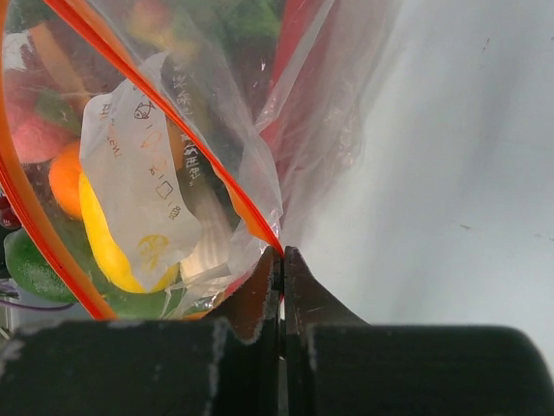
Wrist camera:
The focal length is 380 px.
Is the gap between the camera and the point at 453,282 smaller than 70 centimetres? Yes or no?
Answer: yes
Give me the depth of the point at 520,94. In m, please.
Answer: Somewhere near 0.25 metres.
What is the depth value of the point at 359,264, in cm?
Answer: I'd say 34 centimetres.
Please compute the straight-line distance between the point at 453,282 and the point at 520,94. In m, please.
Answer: I'd say 0.14 metres.
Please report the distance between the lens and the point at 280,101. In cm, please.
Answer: Approximately 32 centimetres.
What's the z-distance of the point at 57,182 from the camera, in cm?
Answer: About 31 centimetres from the camera.
